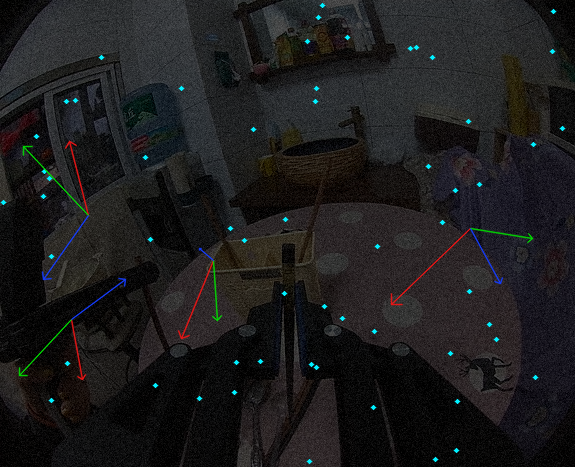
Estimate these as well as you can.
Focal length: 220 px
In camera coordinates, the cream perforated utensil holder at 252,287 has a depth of 281 millimetres.
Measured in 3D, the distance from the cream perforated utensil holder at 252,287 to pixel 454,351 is 314 millimetres.
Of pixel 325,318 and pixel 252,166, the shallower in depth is pixel 325,318.
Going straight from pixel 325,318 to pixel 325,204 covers 648 millimetres.
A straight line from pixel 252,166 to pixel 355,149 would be 574 millimetres long.
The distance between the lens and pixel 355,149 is 756 millimetres.
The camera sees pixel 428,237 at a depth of 450 millimetres.
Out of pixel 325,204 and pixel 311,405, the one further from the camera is pixel 325,204.
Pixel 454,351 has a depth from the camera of 219 millimetres.
